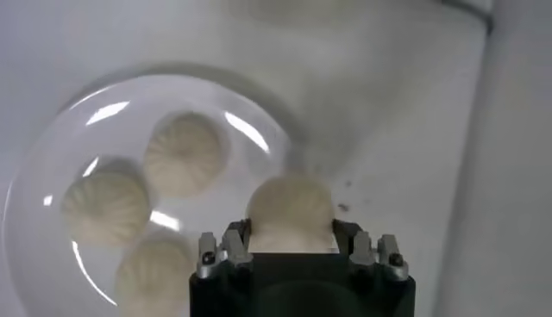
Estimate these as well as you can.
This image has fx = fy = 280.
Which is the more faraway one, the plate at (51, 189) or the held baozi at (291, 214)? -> the plate
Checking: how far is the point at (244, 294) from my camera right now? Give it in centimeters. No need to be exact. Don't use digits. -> thirteen centimetres
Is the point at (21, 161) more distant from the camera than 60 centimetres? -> nope
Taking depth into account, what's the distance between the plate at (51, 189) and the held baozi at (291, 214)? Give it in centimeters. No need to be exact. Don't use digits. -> twenty-eight centimetres
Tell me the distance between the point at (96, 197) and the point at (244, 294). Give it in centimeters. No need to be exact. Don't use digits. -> twenty-seven centimetres
